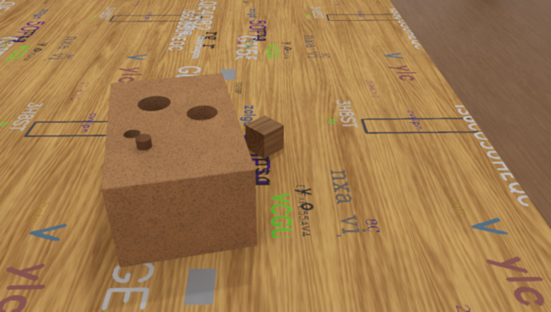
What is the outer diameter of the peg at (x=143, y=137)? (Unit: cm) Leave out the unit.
1
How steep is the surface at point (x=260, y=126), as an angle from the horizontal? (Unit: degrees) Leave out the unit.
0
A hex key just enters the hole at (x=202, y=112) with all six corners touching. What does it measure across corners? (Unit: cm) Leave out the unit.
2
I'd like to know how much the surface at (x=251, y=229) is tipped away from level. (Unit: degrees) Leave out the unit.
90
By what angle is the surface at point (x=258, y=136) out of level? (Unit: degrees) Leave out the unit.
89
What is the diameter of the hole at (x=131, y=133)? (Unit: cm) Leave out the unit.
1
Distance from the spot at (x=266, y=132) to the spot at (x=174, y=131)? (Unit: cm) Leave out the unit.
10
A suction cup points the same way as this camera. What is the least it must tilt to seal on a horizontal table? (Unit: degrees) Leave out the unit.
56
